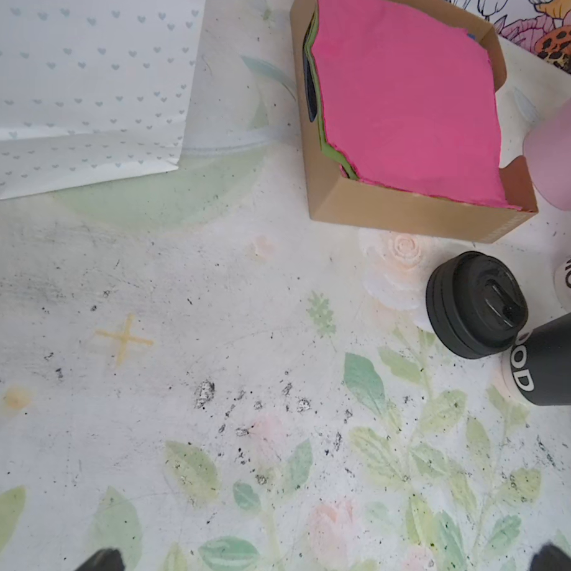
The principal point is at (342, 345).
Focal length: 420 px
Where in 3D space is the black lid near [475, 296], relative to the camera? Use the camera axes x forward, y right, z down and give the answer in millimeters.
(351, 120, -33)

